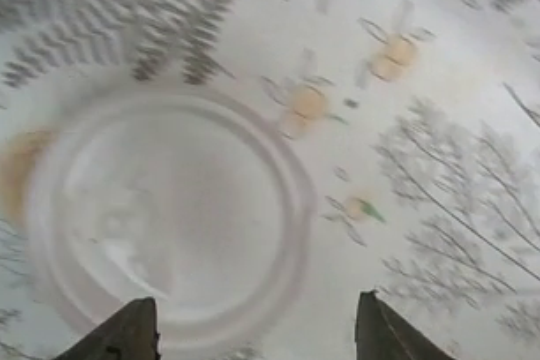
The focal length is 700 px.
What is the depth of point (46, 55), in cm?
24.0
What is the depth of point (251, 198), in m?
0.234
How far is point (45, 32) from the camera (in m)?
0.238
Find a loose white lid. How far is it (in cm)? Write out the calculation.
Location: (170, 210)
Edges: (38, 162), (303, 278)
Apparent size = √((303 - 38)² + (278 - 162)²) = 289 px
Physical size ≈ 9.5 cm
Distance from the camera = focal length × physical size / apparent size = 700 × 9.5 / 289 = 23.0 cm
